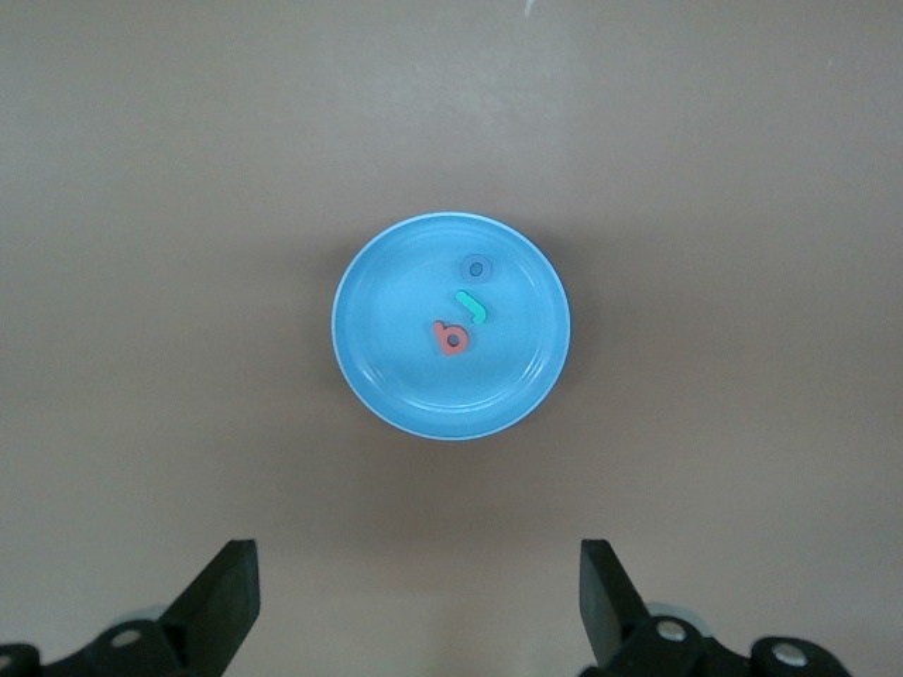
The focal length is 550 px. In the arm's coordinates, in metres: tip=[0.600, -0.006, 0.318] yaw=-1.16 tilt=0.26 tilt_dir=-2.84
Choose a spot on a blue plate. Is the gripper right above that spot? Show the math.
Blue plate: pixel (453, 316)
Going straight down, the gripper lands at: (453, 290)
Gap right in the image ≈ 0.000 m
Gap up in the image ≈ -0.023 m
Image right, in the arm's axes = (cos(yaw), sin(yaw)) = (cos(-1.16), sin(-1.16)) = (0.399, -0.917)
Image up, in the arm's axes = (-sin(yaw), cos(yaw)) = (0.917, 0.399)
Move = gap right × image right + gap up × image up = 0.000 × (0.399, -0.917) + (-0.023) × (0.917, 0.399) = (-0.021, -0.009) m
Goal = tip + move = (0.600, -0.006) + (-0.021, -0.009) = (0.579, -0.015) m
Distance to move = √((-0.021)² + (-0.009)²) = 0.023 m
Lined up (within 0.02 m)? 0.023 ≥ 0.02, so no
